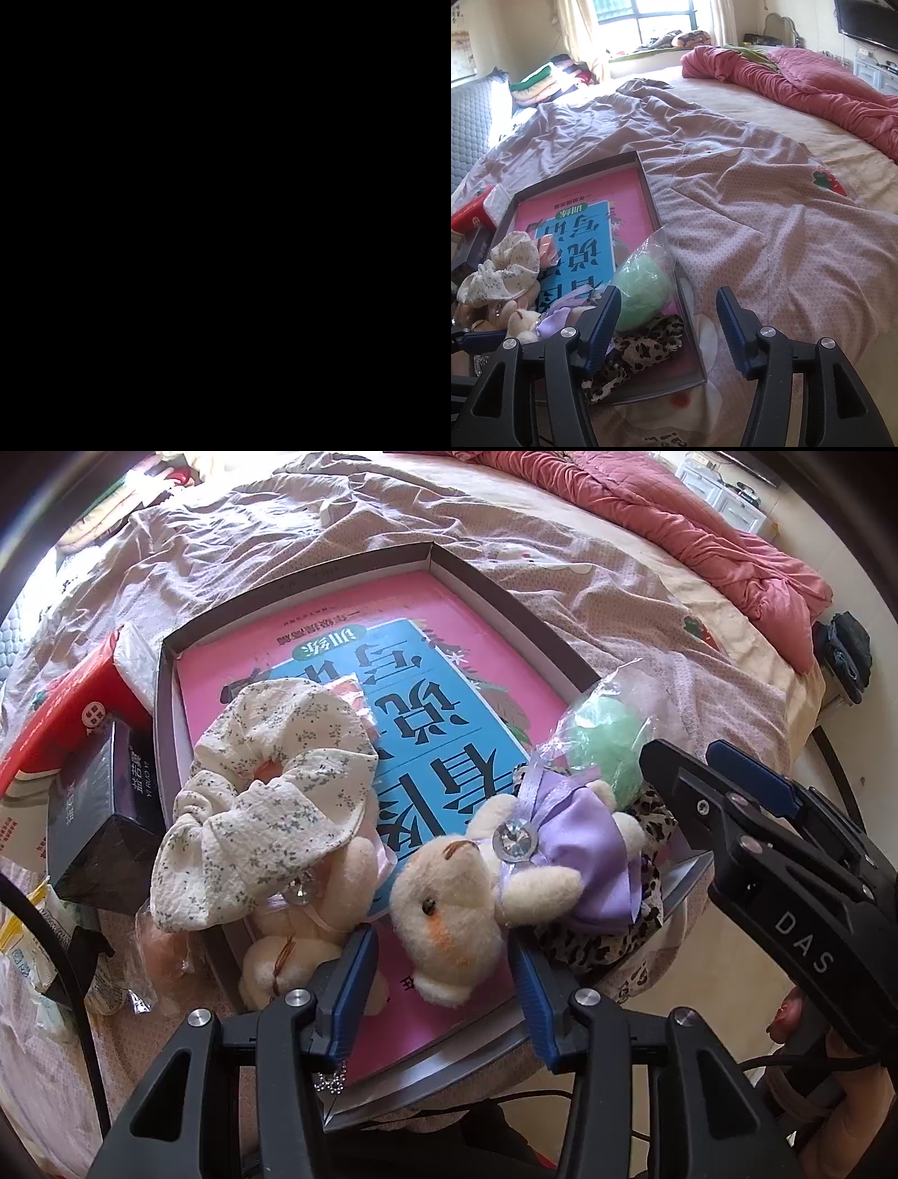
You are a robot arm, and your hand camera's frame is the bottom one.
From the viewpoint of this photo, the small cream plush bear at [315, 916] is 114 millimeters away.
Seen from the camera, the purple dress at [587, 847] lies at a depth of 104 millimeters.
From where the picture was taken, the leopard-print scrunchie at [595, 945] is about 112 millimeters away.
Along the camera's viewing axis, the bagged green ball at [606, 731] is 136 millimeters out.
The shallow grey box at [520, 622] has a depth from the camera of 189 millimeters.
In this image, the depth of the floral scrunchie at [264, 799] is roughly 98 millimeters.
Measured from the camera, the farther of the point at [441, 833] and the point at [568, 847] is the point at [441, 833].
